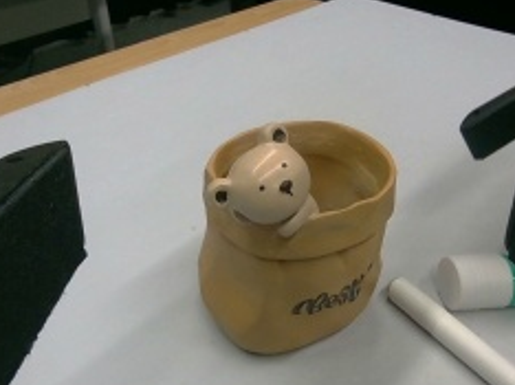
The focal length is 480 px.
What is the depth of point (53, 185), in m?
0.09
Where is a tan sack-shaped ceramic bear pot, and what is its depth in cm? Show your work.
Location: (287, 282)
Edge pixels: (205, 231), (381, 243)
Apparent size = √((381 − 205)² + (243 − 231)²) = 176 px
True size ≈ 7.4 cm
Distance from the camera = focal length × true size ÷ apparent size = 480 × 7.4 ÷ 176 = 20.2 cm
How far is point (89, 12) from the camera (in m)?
1.80
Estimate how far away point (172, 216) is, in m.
0.29
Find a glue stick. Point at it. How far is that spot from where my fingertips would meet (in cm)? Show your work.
Where the fingertips would meet: at (280, 164), depth ≈ 10.8 cm
Glue stick: at (480, 282), depth ≈ 21.9 cm
Forward = object depth − fingertip depth = 21.9 − 10.8 = 11.1 cm
Right of the fingertips ≈ 9.7 cm
Down from the fingertips ≈ 4.9 cm
Distance = √(forward² + right² + down²) = √(11.1² + 9.7² + 4.9²) = 15.5 cm
